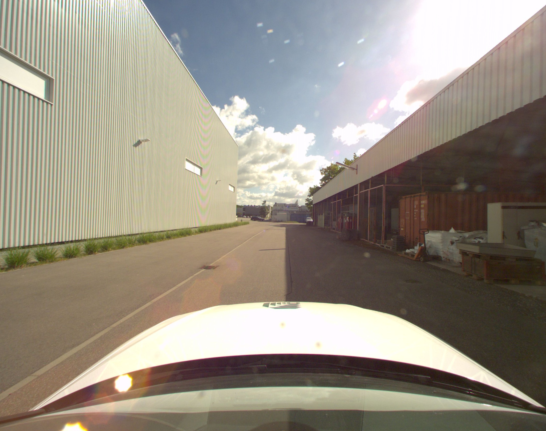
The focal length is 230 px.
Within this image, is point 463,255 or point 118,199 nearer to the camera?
point 463,255

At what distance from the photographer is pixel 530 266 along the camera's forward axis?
510cm

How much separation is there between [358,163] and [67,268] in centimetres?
1568

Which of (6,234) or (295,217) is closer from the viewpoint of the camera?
(6,234)

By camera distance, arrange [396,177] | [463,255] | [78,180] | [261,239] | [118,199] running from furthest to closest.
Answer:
[396,177] → [261,239] → [118,199] → [78,180] → [463,255]

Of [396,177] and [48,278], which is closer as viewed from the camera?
[48,278]

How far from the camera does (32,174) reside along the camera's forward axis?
338 inches

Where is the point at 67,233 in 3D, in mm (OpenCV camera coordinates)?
(-8795, 742, 10007)

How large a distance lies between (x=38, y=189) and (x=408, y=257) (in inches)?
555

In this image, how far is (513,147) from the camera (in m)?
10.6

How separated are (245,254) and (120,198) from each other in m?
8.64

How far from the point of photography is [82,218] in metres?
10.7

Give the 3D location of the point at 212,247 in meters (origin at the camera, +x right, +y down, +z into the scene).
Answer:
(-3.00, 1.59, 11.52)

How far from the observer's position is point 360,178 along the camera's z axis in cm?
1515

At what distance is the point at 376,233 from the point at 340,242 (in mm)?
2211

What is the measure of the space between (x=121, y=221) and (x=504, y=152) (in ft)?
69.4

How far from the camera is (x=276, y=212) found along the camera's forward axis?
252ft

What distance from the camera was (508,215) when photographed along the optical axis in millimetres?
6415

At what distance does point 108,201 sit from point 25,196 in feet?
12.7

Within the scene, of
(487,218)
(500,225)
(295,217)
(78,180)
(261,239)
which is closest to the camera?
(500,225)

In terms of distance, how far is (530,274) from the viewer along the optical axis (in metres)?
5.09

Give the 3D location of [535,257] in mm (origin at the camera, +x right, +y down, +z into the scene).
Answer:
(6805, 1078, 5767)

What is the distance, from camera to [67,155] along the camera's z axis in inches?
388
